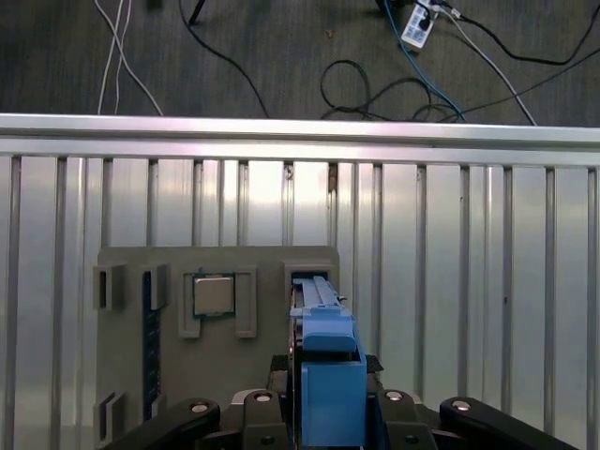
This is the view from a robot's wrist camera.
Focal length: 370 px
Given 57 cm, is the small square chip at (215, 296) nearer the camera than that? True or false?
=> True
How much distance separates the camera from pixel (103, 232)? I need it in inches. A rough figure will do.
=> 13 in or so.
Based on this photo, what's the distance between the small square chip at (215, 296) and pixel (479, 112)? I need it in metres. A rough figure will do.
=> They're about 1.18 m apart.
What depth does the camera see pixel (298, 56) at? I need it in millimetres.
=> 1181 mm, roughly.
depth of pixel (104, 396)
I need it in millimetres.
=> It's 315 mm away.
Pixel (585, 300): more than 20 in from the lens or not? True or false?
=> False
